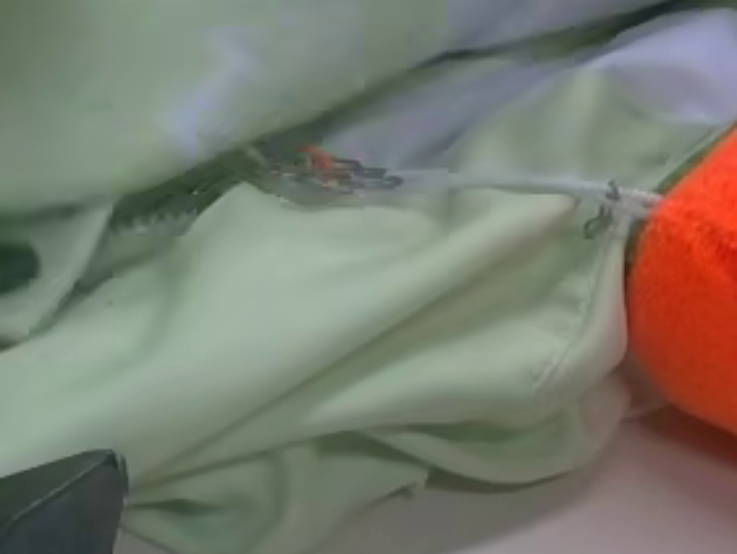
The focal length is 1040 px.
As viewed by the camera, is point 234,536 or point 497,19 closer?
point 234,536

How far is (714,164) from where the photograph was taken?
193 mm

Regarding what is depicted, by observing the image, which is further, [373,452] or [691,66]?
[691,66]

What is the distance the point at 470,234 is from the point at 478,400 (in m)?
0.03

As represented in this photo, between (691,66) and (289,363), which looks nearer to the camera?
(289,363)

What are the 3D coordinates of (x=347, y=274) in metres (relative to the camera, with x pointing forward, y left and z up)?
(0.179, 0.004, 0.000)

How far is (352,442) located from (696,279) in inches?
2.69

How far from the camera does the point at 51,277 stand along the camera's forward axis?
180 millimetres

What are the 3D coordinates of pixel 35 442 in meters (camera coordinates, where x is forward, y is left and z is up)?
(0.148, 0.048, -0.024)

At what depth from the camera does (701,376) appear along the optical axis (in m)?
0.19

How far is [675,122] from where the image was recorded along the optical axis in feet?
0.74

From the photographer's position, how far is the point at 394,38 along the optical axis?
0.23 metres

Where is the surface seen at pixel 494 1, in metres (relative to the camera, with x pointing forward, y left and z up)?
(0.251, -0.029, 0.064)

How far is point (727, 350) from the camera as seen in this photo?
185 millimetres

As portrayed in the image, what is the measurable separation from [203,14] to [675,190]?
96mm

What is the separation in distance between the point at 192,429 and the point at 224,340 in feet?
0.05

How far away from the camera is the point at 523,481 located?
186 millimetres

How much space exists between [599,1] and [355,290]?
0.419 feet

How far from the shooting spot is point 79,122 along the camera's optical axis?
189 mm

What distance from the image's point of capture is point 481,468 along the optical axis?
17.9 cm

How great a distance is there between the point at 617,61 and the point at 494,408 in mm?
98
